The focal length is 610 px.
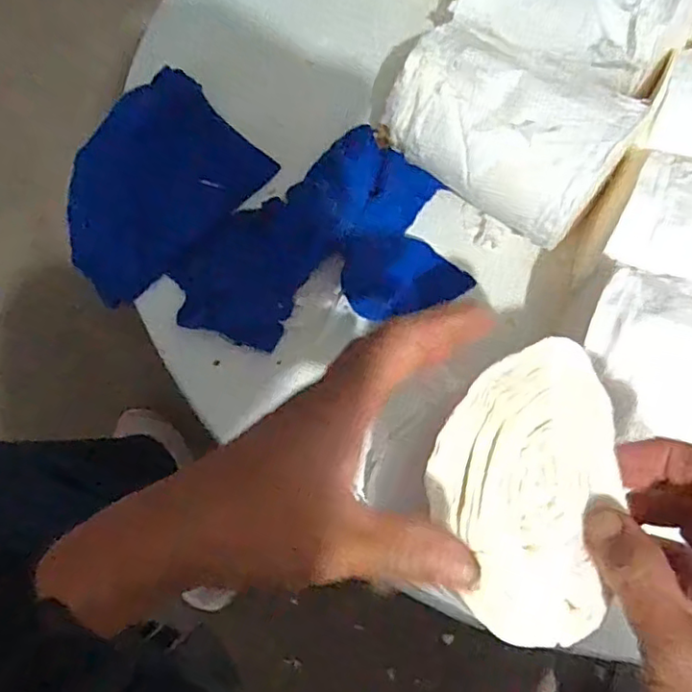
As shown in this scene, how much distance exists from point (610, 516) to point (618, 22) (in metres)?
0.381

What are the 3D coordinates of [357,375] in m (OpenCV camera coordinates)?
(0.004, 0.012, 0.239)

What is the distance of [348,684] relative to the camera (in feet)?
2.281

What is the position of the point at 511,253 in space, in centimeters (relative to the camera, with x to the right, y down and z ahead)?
(13.0, -7.3, 47.4)

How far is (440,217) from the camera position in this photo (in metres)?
0.482

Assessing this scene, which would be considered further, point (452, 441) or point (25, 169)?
point (25, 169)

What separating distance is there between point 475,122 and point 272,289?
0.187 meters

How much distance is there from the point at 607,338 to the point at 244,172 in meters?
0.299

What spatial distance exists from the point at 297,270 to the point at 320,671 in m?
0.489

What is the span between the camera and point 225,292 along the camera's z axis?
1.485 feet

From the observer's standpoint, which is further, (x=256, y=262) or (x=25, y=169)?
(x=25, y=169)

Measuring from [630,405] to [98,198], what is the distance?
40.7 centimetres

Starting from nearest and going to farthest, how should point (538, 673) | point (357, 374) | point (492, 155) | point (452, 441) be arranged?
point (357, 374) < point (452, 441) < point (492, 155) < point (538, 673)

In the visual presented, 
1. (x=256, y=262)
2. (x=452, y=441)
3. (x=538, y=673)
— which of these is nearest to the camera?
(x=452, y=441)

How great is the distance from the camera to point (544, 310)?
458 mm

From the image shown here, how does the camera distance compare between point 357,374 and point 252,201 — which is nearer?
point 357,374

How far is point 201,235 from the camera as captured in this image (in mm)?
470

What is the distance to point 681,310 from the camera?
14.12 inches

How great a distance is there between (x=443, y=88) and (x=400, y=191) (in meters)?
0.085

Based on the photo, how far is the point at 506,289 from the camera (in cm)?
46.5

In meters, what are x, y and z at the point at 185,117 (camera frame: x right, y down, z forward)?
(-0.129, -0.184, 0.487)

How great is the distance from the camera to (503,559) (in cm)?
25.0

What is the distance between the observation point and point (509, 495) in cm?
25.7
